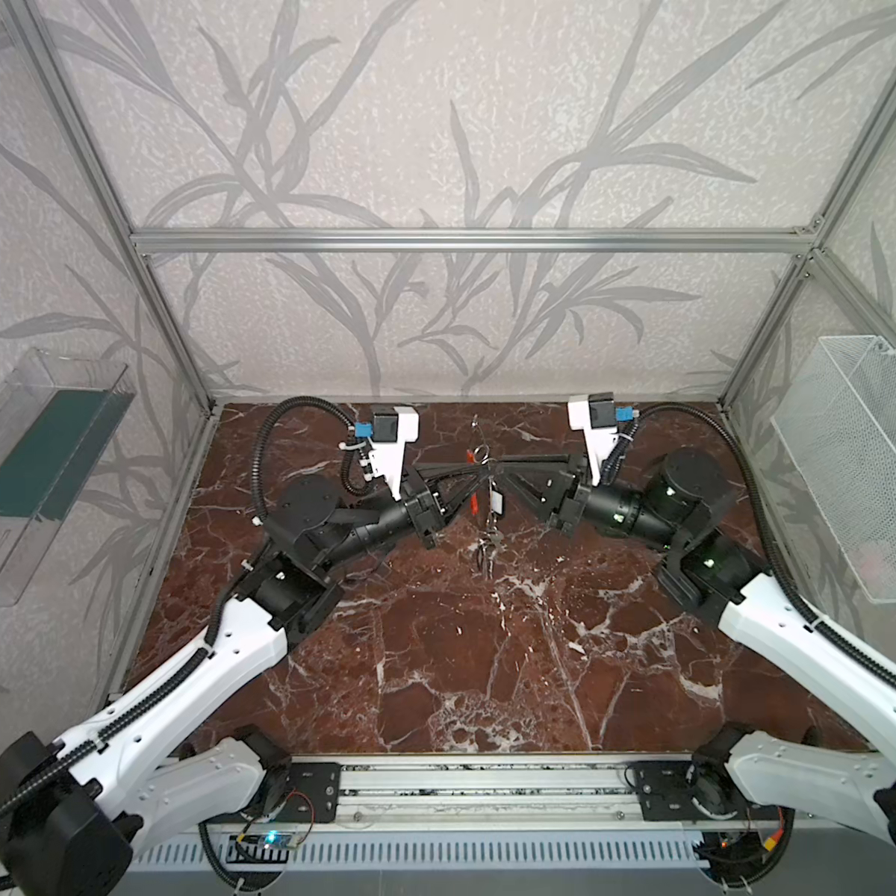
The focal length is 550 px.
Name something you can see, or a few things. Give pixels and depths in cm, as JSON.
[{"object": "metal keyring plate red handle", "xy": [482, 460], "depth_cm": 61.2}]
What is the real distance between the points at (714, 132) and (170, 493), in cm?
118.5
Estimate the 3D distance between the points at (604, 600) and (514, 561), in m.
0.17
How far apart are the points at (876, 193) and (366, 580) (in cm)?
103.9
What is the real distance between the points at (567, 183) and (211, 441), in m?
0.86
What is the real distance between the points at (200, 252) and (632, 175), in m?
0.77
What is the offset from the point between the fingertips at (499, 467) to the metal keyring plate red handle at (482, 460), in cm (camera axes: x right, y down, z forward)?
-2.0, -0.8, -1.2
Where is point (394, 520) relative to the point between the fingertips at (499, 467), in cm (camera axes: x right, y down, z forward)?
-11.5, 5.4, -5.3
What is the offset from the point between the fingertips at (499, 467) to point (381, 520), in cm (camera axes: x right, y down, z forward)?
-12.8, 5.4, -5.7
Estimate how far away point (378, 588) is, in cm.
95.2
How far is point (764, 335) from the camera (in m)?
1.12
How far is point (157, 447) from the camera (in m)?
1.10
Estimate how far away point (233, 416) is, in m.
1.22
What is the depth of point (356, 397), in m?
1.30
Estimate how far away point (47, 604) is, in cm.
79.7
